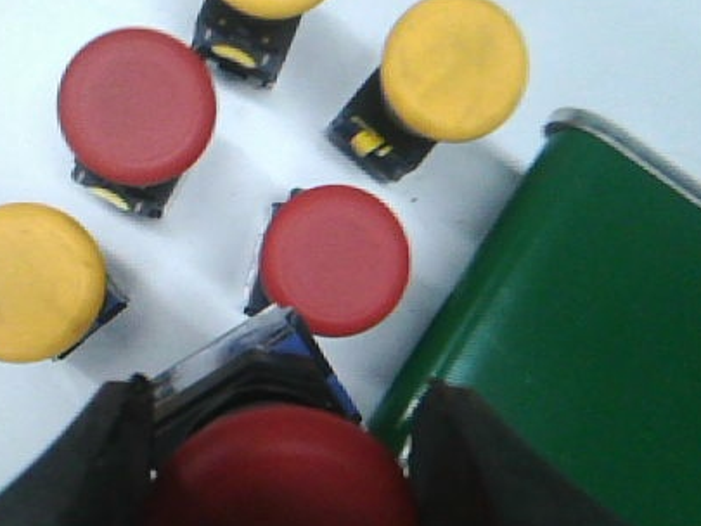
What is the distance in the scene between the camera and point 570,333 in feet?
0.74

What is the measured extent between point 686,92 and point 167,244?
0.19 m

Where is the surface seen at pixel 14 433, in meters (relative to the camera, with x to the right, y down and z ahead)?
(-0.106, 0.054, 0.263)

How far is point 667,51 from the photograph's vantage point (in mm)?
312

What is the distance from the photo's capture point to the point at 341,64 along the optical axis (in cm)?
28.6

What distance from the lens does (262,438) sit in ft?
0.37

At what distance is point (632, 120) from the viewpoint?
0.31 m

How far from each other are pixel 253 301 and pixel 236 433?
136 millimetres

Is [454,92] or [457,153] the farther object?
[457,153]

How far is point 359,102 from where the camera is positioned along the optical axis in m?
0.25

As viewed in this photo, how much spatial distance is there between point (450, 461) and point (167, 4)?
0.698 ft

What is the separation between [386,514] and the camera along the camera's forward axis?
115 mm

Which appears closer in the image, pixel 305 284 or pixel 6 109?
pixel 305 284

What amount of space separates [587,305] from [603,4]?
133mm

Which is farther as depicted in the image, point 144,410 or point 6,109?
point 6,109

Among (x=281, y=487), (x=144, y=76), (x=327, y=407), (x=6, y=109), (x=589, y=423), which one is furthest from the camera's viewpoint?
(x=6, y=109)

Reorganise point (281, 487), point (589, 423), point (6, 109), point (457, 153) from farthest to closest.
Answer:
point (457, 153), point (6, 109), point (589, 423), point (281, 487)

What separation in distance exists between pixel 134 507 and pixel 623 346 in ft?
0.51

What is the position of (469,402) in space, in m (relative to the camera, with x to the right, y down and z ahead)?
(0.016, 0.019, 0.118)

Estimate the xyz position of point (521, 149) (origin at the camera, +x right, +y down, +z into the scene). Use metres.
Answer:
(0.059, -0.039, 0.299)

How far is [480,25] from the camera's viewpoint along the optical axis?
8.55 inches

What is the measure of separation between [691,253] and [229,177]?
0.457ft

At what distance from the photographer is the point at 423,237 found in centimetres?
29.0
